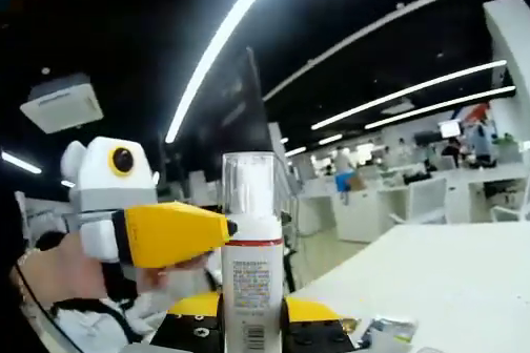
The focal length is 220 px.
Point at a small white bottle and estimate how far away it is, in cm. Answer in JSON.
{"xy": [252, 257], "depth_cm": 9.4}
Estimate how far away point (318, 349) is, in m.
0.061
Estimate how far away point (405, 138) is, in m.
4.674
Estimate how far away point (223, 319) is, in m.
0.095
